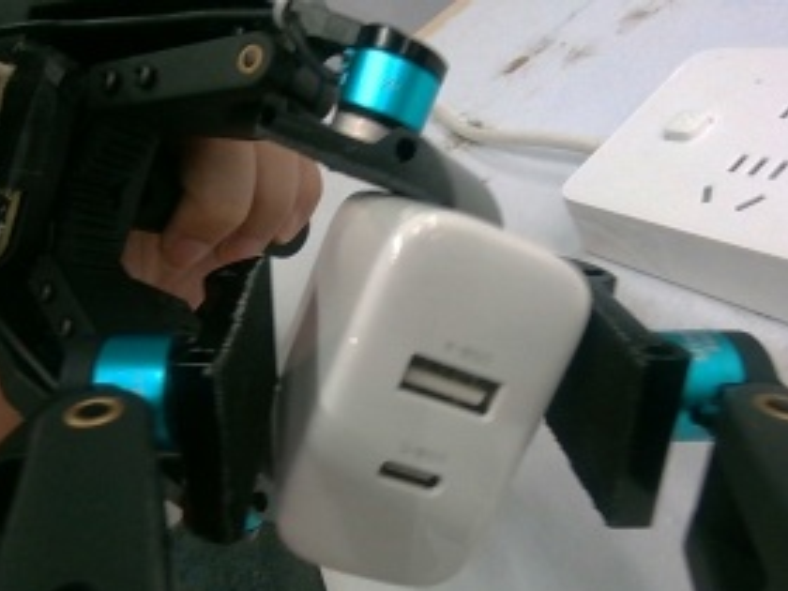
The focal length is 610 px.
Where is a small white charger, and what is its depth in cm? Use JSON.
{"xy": [448, 308], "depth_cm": 9.3}
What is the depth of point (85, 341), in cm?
8.8
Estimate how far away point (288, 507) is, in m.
0.104
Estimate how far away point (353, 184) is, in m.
0.401
